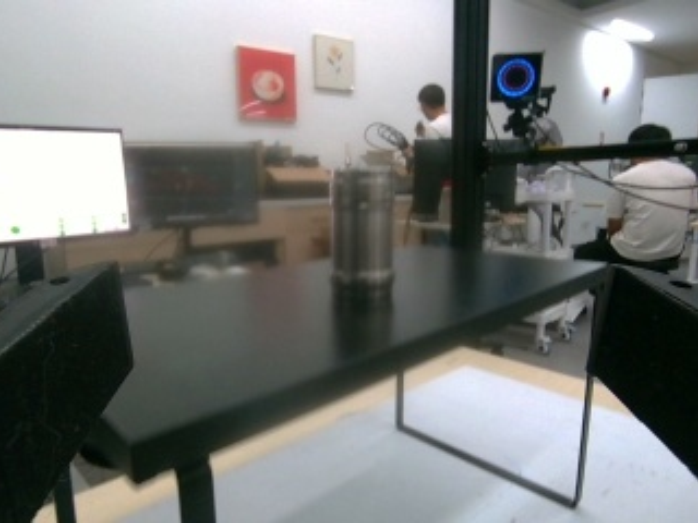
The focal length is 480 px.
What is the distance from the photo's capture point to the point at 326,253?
2.98 metres

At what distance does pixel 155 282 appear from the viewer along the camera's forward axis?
1484mm

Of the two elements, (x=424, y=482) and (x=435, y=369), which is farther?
(x=435, y=369)

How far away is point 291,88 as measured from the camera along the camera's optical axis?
11.173ft

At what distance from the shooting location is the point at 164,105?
2.88 meters

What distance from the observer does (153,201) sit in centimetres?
168.9

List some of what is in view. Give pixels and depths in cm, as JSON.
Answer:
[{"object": "black tabletop", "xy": [284, 338], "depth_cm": 22.3}, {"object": "cup", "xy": [360, 229], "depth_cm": 28.5}]

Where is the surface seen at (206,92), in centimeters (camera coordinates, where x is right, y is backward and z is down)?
(-93.8, -303.1, -110.7)

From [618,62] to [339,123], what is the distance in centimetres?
387.8

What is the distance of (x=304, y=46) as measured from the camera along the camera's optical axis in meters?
3.44

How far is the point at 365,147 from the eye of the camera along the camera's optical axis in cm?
388.8

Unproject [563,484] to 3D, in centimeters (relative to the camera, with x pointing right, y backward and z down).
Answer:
(20.3, -46.5, 21.2)

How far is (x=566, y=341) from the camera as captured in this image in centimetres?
283.0

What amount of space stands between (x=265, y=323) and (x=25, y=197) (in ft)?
4.81

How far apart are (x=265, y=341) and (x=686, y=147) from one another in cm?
121.9

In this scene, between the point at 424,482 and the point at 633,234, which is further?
the point at 633,234

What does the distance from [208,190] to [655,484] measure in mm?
1622

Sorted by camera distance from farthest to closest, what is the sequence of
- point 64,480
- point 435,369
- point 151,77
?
point 151,77 > point 435,369 > point 64,480
